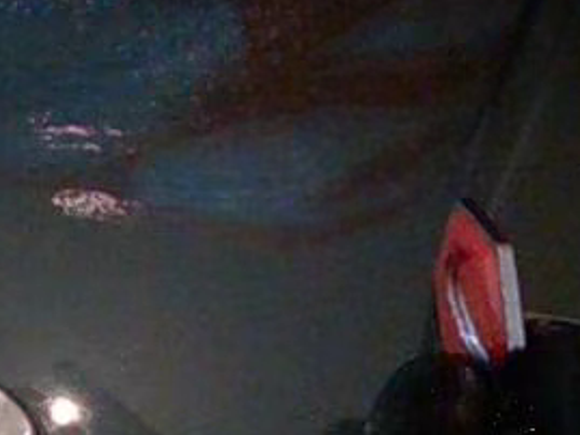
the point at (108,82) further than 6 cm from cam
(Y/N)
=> Y
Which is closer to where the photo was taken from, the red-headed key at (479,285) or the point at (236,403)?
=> The red-headed key at (479,285)
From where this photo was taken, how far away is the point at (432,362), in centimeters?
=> ~8.4 cm
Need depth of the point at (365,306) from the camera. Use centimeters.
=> ~12.4 cm
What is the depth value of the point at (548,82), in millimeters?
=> ~133 mm
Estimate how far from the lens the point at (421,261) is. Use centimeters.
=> ~12.6 cm
